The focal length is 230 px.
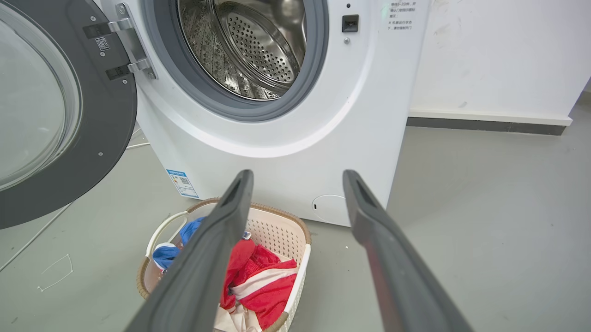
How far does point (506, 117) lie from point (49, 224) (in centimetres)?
170.7

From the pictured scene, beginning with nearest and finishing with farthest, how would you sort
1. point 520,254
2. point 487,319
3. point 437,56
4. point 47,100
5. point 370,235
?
point 370,235 < point 47,100 < point 487,319 < point 520,254 < point 437,56

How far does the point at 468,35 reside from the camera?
73.0cm

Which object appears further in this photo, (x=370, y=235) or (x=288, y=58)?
(x=288, y=58)

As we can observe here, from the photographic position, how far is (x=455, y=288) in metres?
0.475

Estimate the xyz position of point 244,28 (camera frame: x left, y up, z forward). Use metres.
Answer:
(0.157, 0.432, 0.723)

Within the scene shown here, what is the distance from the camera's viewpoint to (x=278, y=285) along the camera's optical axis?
1.535ft

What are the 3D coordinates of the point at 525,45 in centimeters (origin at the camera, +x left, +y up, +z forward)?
(-74.7, 38.0, 69.5)

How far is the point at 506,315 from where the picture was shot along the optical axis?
42.4 centimetres

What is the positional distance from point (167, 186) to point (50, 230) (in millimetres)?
398

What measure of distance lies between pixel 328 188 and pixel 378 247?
0.447 metres

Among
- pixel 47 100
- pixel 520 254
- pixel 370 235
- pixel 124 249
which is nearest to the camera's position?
pixel 370 235

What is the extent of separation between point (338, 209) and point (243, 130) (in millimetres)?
292

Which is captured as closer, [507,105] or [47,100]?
[47,100]

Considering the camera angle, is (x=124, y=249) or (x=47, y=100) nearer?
(x=47, y=100)

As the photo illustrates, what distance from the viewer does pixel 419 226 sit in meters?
0.604

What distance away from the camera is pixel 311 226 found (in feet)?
2.099

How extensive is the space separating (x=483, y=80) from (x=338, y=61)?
75.7 cm

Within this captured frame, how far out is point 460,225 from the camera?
23.31 inches

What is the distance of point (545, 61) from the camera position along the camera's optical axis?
0.700 metres

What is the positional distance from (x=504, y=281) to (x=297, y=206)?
487mm

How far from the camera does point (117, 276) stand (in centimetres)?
58.0

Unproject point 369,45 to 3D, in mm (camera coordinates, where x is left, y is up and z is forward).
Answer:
(-109, 170, 326)
